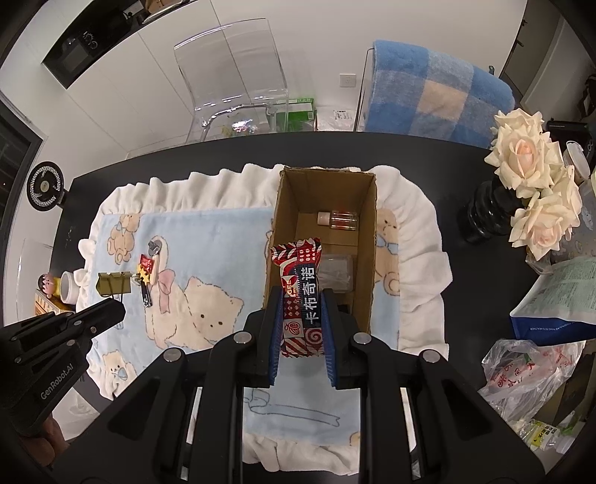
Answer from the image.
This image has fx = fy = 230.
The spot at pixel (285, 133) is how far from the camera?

Around 459 mm.

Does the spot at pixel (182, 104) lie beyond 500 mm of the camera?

Yes.

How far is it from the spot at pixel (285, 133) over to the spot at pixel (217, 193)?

Around 192 mm.

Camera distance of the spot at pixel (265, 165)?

Around 439 mm.

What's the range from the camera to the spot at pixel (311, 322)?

Around 113 mm.

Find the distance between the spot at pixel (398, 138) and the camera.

Around 421 mm.

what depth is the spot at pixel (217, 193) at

Around 424 mm.

